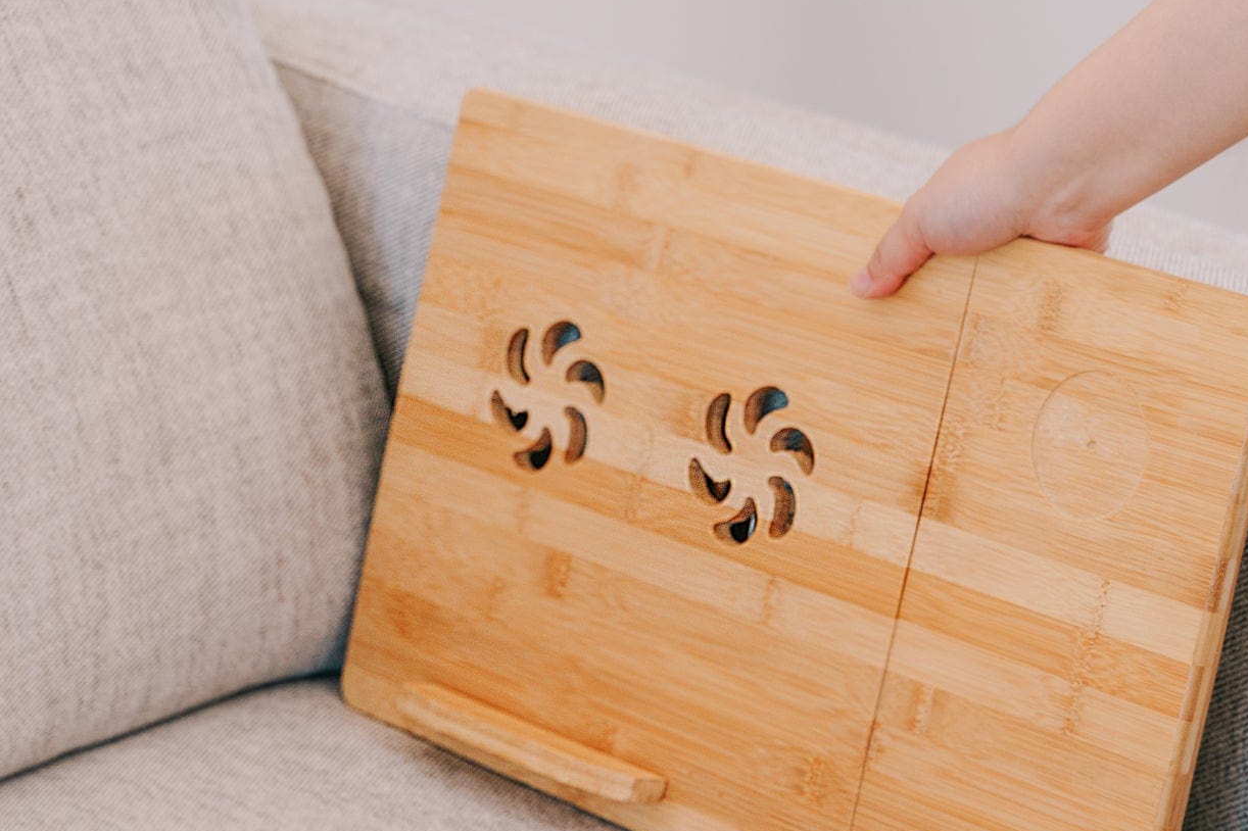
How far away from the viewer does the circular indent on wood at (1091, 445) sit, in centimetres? 119.0
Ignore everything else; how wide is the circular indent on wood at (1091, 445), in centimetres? 6.9
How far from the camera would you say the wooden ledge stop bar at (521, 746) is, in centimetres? 130.1
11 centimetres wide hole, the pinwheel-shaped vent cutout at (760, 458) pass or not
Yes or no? yes
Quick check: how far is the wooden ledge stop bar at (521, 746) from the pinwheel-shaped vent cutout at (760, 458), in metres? 0.192
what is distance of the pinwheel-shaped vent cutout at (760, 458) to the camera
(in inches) 50.1
